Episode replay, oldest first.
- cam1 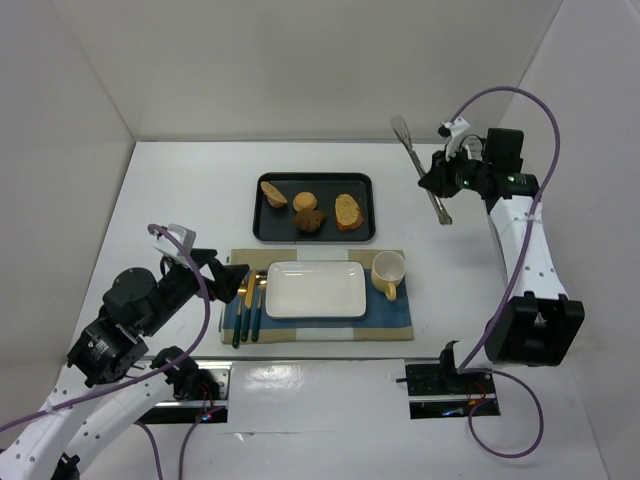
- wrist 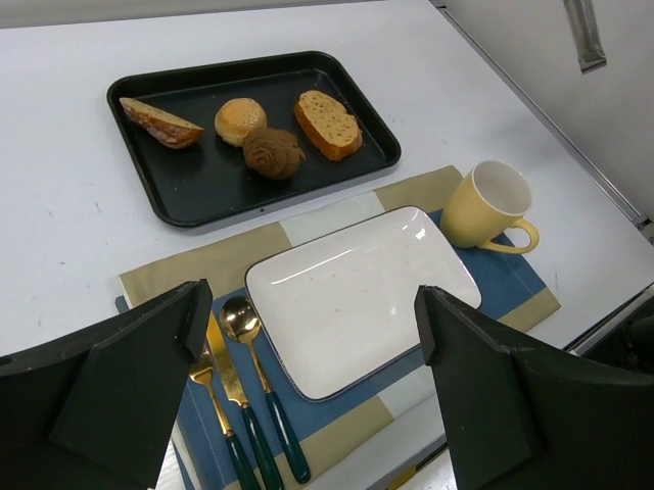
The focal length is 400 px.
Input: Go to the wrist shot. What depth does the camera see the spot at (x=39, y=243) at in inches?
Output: Roughly 15.8 inches
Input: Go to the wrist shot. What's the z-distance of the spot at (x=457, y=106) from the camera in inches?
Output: Roughly 27.0 inches
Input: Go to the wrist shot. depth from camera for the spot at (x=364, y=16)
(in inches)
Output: Roughly 29.6 inches
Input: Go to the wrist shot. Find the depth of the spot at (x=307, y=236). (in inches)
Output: Roughly 18.6 inches
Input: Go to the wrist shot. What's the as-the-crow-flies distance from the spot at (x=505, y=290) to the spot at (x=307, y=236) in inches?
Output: Roughly 10.3 inches
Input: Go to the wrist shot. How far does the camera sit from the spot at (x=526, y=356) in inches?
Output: Roughly 3.2 inches
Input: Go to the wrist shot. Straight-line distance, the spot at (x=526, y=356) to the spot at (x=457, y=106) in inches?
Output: Roughly 27.0 inches
